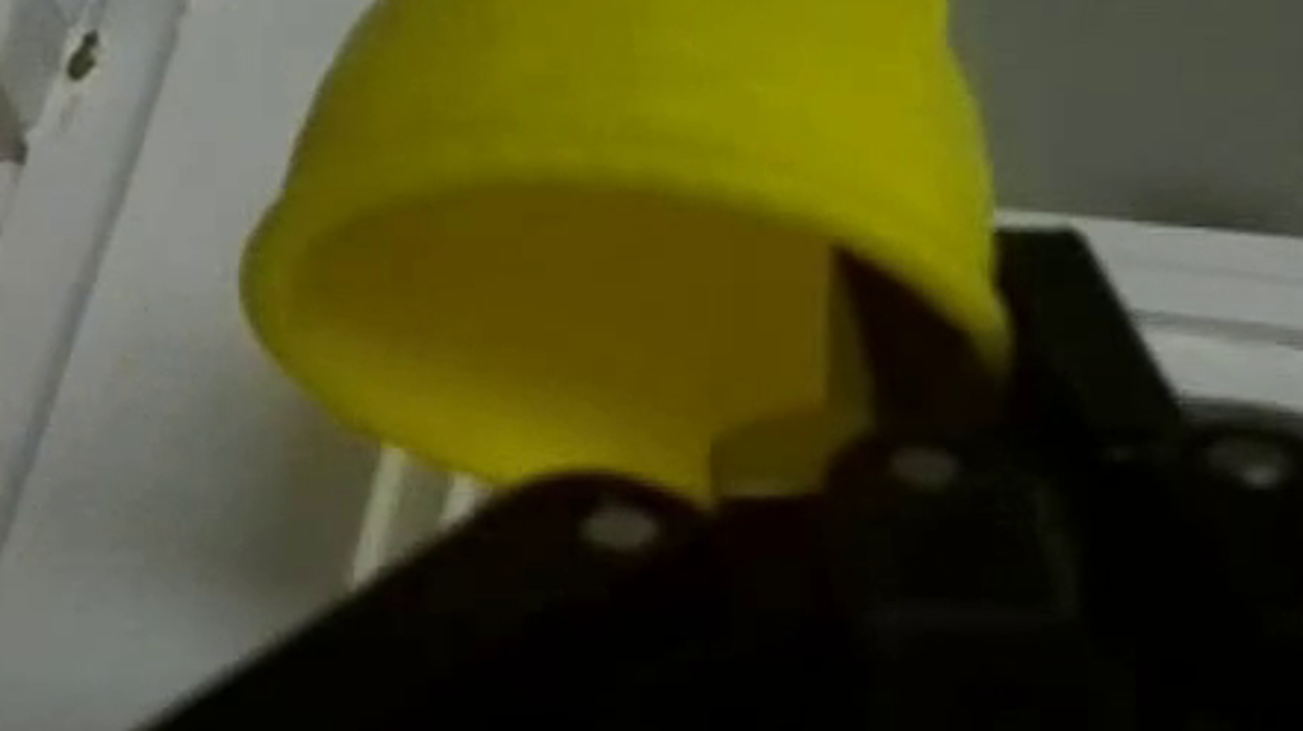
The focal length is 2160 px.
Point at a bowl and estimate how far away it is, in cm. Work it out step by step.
Location: (629, 39)
Opposite edges: (325, 77), (1010, 334)
Apparent size = √((1010 - 325)² + (334 - 77)²) = 732 px
Physical size ≈ 5.1 cm
Distance from the camera = focal length × physical size / apparent size = 2160 × 5.1 / 732 = 15.0 cm
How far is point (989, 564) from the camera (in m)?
0.118
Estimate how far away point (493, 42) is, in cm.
14.6
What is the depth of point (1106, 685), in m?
0.100
